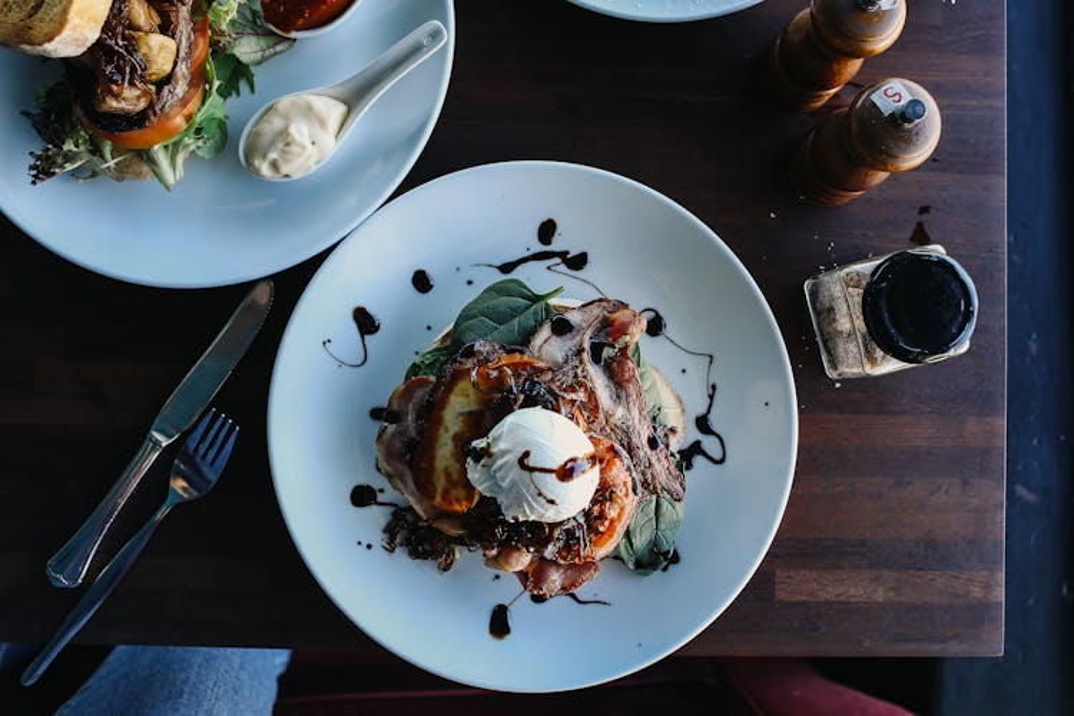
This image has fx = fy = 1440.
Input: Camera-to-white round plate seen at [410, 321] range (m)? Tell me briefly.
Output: About 0.828 m from the camera.
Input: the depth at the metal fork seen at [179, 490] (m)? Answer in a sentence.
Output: The camera is 0.819 m from the metal fork seen at [179, 490].
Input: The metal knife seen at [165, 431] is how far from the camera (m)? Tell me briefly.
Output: Depth: 0.819 m.
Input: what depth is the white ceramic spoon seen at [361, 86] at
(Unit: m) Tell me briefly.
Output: Approximately 0.784 m.
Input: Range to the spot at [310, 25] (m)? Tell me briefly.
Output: About 0.783 m.
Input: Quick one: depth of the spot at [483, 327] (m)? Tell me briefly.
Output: 0.813 m.
